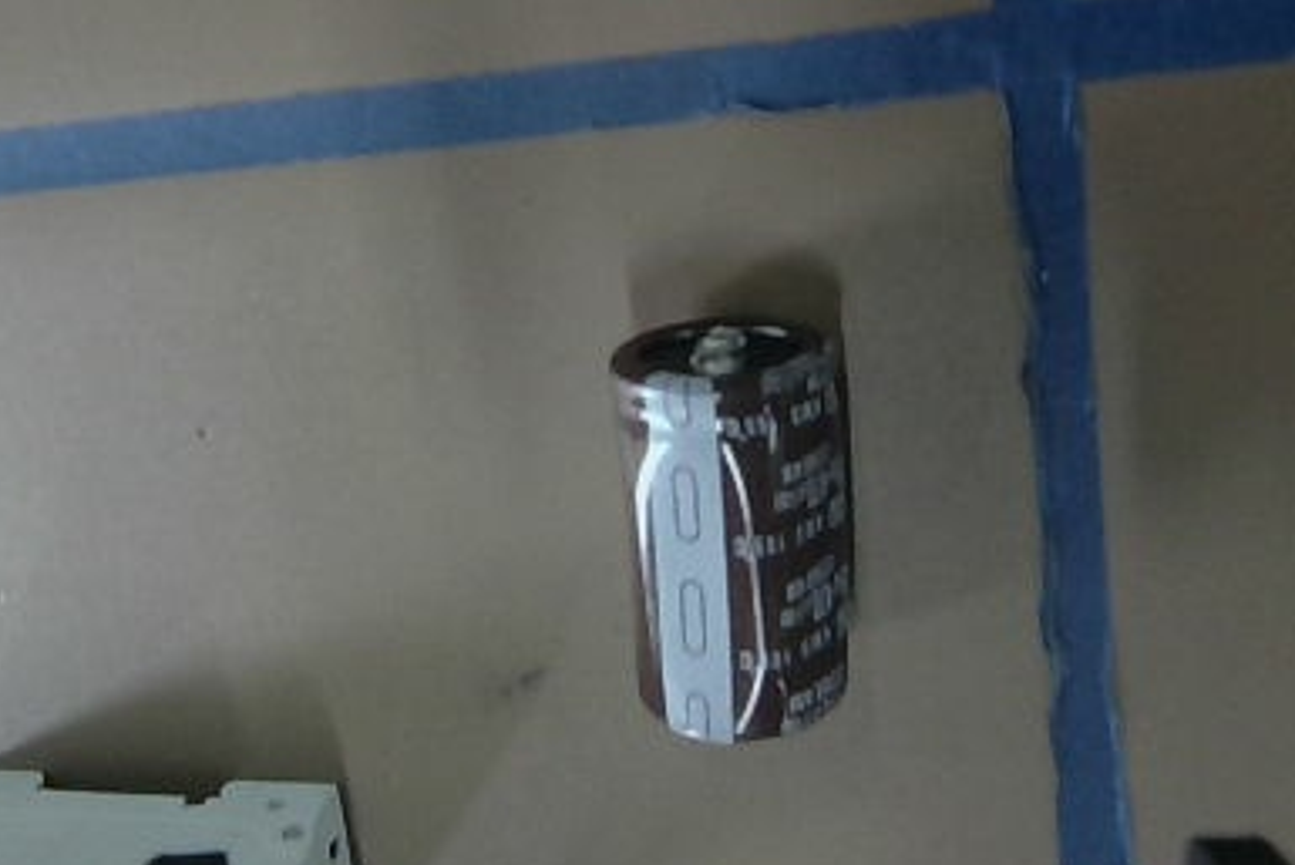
In the real world, the longest dimension of the capacitor is about 5.6 centimeters.
The capacitor measures 3.0 centimeters across.
The depth at the capacitor is 19.5 centimeters.
